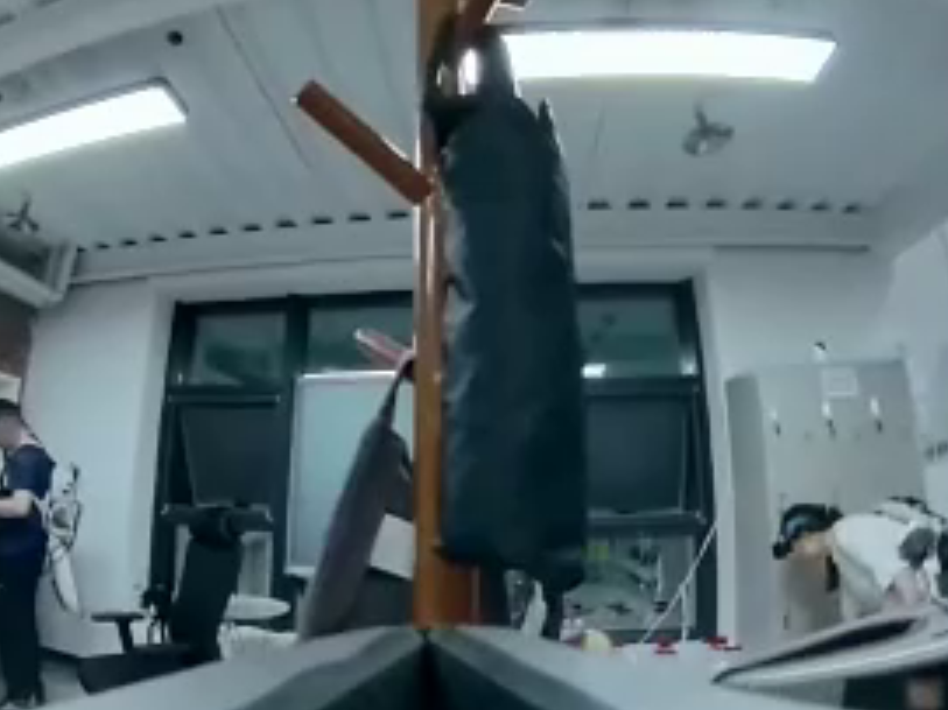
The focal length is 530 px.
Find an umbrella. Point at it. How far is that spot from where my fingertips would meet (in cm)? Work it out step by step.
Where the fingertips would meet: pixel (445, 617), depth ≈ 11.0 cm
Umbrella: pixel (512, 323), depth ≈ 21.7 cm
Ahead = object depth - fingertip depth = 21.7 - 11.0 = 10.7 cm
Right of the fingertips ≈ 3.5 cm
Down from the fingertips ≈ -7.5 cm
Distance = sqrt(ahead^2 + right^2 + down^2) = sqrt(10.7^2 + 3.5^2 + (-7.5)^2) = 13.5 cm
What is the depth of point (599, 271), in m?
2.83
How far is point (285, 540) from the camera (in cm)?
284.3
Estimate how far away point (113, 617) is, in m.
1.88
